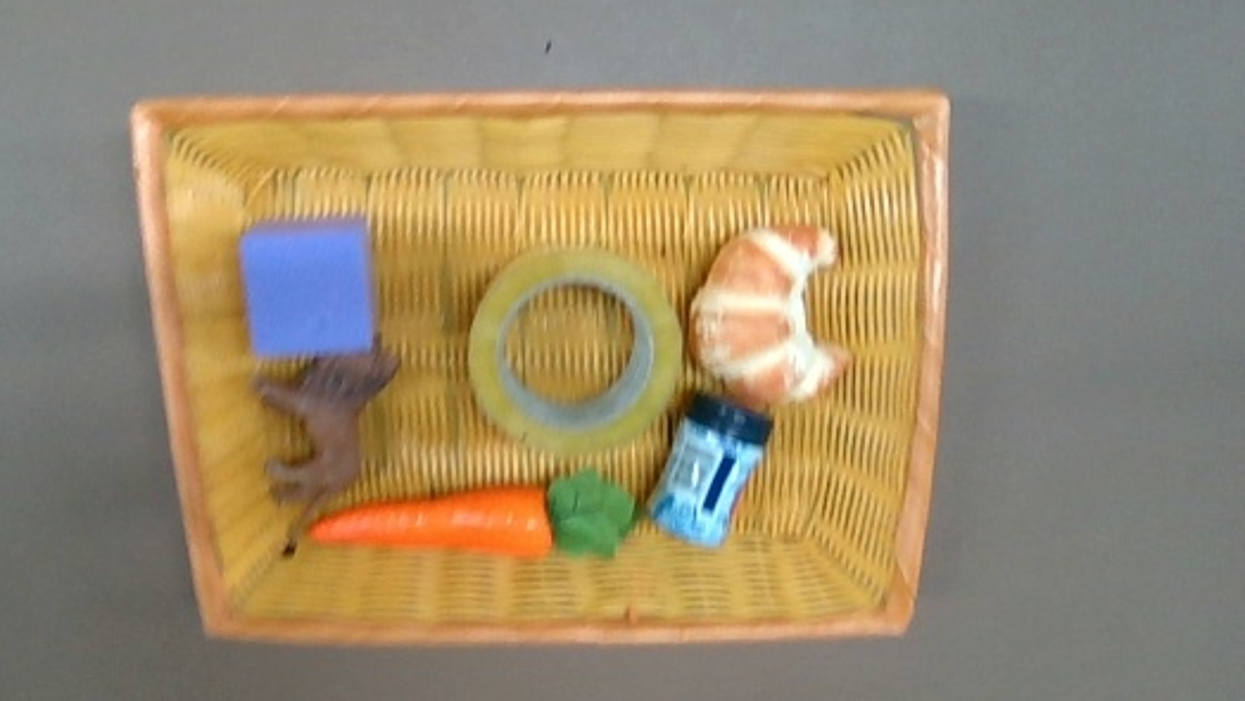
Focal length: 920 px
Looking at the yellow basket located at (x=652, y=177) and the tape located at (x=604, y=421), the one that is larger in real life is the yellow basket.
Considering only the image's vertical axis, the way the yellow basket located at (x=652, y=177) lies from the tape located at (x=604, y=421) is up.
